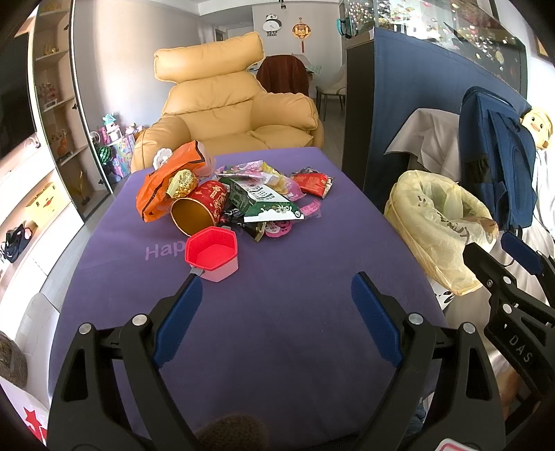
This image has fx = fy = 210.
How far is the yellow armchair seen at (229,108) from where the picture was taken? Measure in inches.
=> Somewhere near 38.8 inches.
Distance of the small red wrapper seen at (314,182) from the lens? Measure in inches.
=> 14.9 inches.
Range to the purple tablecloth seen at (278,312)? Measure in inches.
=> It's about 8.5 inches away.
From where this photo was taken, how far away is the red hexagonal cup seen at (212,254)? Measure in inches.
=> The depth is 10.9 inches.
